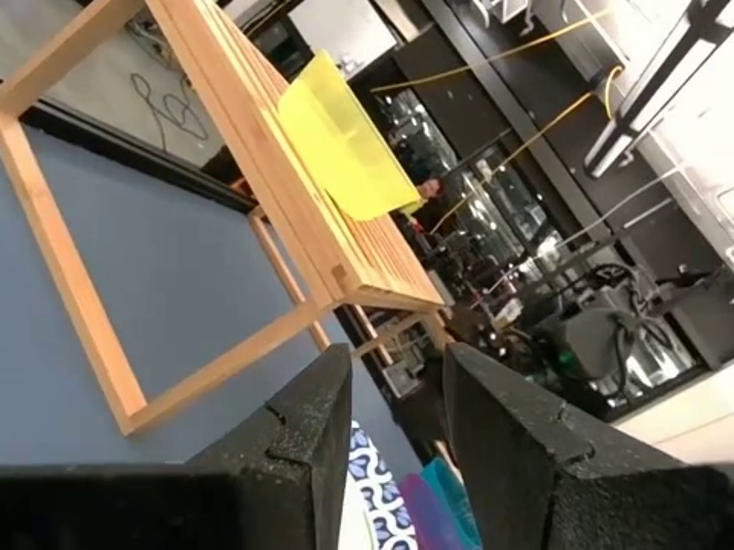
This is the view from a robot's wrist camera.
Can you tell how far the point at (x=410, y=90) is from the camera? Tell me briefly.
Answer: Roughly 12.0ft.
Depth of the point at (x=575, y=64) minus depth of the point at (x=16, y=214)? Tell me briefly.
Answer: It's 10.5ft deeper.
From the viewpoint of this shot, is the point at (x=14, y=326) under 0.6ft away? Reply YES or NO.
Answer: NO
